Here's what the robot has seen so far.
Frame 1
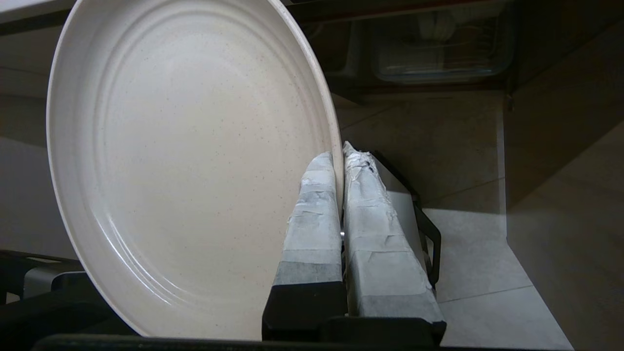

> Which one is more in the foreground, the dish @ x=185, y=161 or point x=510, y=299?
dish @ x=185, y=161
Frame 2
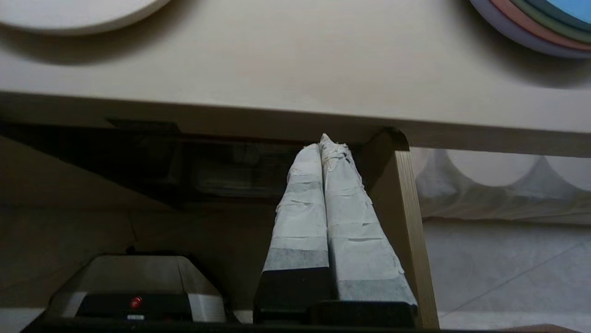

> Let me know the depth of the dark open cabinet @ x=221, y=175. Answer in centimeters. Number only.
82.4
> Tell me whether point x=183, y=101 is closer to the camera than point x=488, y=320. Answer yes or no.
yes
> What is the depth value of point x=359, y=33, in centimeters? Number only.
25.6
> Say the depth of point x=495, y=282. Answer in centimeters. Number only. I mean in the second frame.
125.7
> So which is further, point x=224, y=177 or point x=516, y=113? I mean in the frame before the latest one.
point x=516, y=113
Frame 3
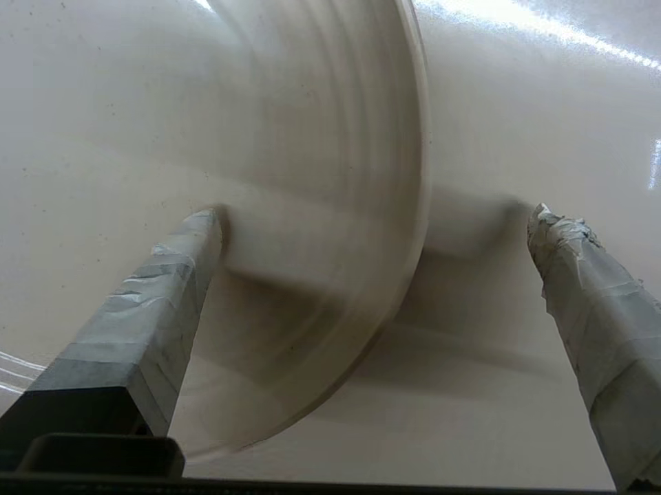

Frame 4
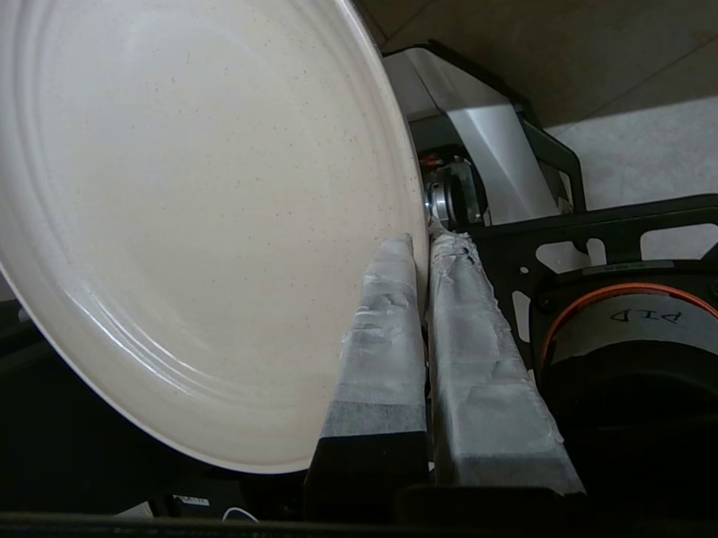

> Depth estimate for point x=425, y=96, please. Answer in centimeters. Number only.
62.9
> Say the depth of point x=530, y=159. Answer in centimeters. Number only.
64.2
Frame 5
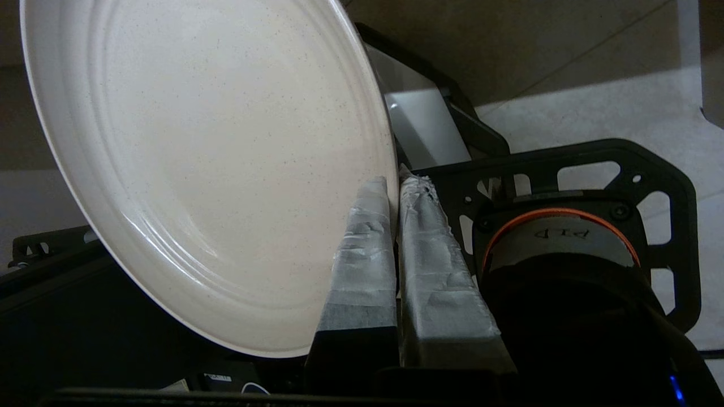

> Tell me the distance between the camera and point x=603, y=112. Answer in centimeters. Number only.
72.3
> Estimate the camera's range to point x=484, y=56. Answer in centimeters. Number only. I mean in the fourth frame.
81.4
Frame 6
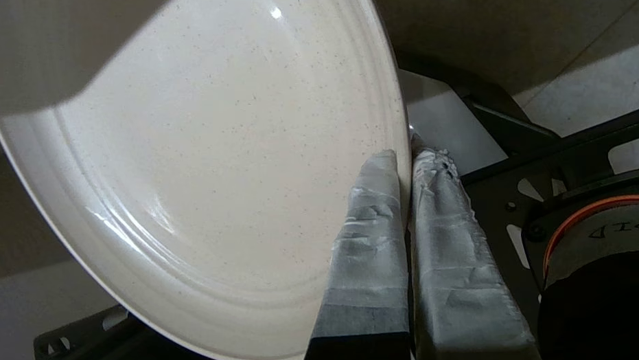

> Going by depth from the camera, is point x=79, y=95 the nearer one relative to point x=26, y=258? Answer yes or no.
yes
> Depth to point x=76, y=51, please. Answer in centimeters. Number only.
21.7
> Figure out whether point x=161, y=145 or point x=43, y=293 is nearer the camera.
point x=161, y=145
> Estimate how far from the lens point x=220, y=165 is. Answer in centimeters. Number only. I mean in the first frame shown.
17.7
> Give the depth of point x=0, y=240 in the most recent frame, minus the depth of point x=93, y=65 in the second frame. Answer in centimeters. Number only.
72.2
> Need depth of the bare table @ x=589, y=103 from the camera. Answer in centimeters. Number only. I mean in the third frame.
12.4
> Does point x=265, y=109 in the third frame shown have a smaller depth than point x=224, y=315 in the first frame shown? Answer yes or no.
yes
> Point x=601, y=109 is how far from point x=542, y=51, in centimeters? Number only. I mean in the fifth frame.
16.9
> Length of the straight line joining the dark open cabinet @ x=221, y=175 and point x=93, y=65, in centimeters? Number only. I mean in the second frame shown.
61.2
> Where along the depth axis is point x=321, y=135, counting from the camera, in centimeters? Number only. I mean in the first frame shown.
14.4
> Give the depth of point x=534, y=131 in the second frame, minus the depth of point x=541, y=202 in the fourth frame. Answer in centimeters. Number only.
-40.6
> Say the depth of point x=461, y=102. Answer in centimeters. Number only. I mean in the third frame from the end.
62.1
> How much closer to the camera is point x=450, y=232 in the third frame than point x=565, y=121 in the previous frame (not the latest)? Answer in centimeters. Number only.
60.1
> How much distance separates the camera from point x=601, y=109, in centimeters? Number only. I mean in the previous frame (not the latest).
72.0
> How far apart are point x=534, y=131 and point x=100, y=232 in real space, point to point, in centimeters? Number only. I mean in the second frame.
118.2
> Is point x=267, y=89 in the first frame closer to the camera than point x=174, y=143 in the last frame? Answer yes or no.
yes
